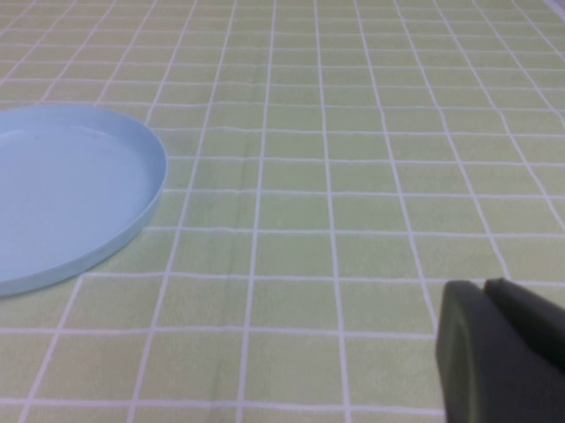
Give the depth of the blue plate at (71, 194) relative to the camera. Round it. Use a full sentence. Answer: The blue plate at (71, 194) is at a depth of 15 inches.
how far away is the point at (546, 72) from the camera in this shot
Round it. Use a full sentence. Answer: The point at (546, 72) appears at a camera distance of 21 inches.
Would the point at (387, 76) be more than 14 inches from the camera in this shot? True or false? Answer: True.
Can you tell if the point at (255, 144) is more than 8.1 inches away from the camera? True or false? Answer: True.
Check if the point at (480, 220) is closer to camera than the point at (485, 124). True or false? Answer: True.
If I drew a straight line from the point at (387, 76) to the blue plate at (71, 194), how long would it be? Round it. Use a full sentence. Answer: From the point at (387, 76) to the blue plate at (71, 194) it is 12 inches.
